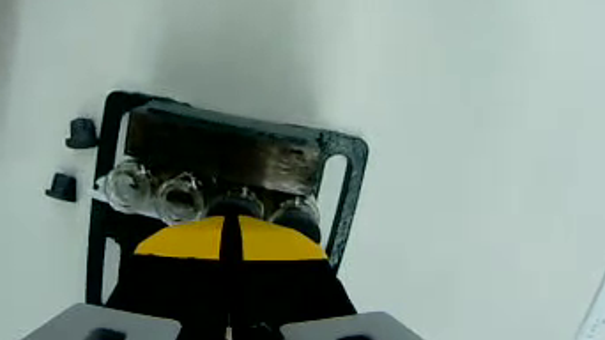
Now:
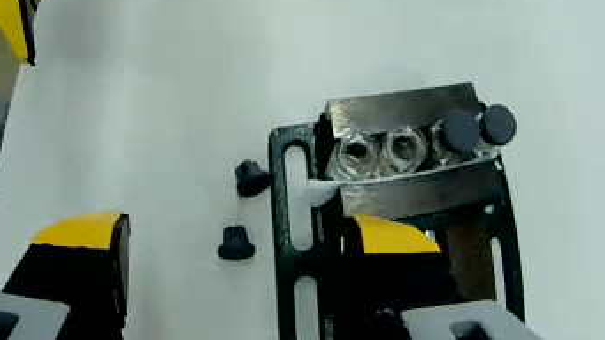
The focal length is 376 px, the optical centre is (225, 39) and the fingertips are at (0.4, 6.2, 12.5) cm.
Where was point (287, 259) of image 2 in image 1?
[98, 217]
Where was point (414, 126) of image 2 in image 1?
[206, 180]
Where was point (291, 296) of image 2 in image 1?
[95, 249]
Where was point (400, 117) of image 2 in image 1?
[203, 159]
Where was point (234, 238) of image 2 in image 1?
[60, 185]
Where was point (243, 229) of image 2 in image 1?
[71, 179]
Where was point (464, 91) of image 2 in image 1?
[297, 159]
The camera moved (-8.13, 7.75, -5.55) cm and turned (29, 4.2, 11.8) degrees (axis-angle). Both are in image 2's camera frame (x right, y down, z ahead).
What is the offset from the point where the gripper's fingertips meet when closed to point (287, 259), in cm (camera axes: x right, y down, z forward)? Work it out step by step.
In image 1: (98, 217)
Lens distortion: large, but it mostly cancels out here
With the camera's turn undone = (98, 217) rotated by (-29, -4.2, -11.8) degrees = (72, 629)
Disparity in y = 629 - 259 = 370 px
Pixels from centre = 629 - 39 = 590 px
Depth = (focal length * move down - pixels from centre * move ahead) / disparity = (376 * 7.75 - 590 * (-5.55)) / 370 = (2914 - (-3274.5)) / 370 = 6188.5 / 370 = 16.7 cm
Right of the camera ≈ 3.1 cm
Down from the camera ≈ 11.2 cm
From the fingertips = (right, down, depth) - fingertips = (3.1, 11.2, 16.7) - (0.4, 6.2, 12.5) = (2.7, 5.0, 4.2) cm
Is that point where the fingertips would close? no
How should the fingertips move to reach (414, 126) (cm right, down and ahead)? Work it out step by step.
In image 1: (206, 180)
Lens distortion: large, but it mostly cancels out here
With the camera's turn undone = (206, 180) rotated by (-29, -4.2, -11.8) degrees = (232, 485)
Disparity in y = 485 - 126 = 359 px
Pixels from centre = 485 - 39 = 446 px
Depth = (focal length * move down - pixels from centre * move ahead) / disparity = (376 * 7.75 - 446 * (-5.55)) / 359 = (2914 - (-2475.3)) / 359 = 5389.3 / 359 = 15.0 cm
Right of the camera ≈ 8.5 cm
Down from the camera ≈ 3.9 cm
From the fingertips = (right, down, depth) - fingertips = (8.5, 3.9, 15.0) - (0.4, 6.2, 12.5) = (8.1, -2.3, 2.5) cm
Is that point where the fingertips would close? no
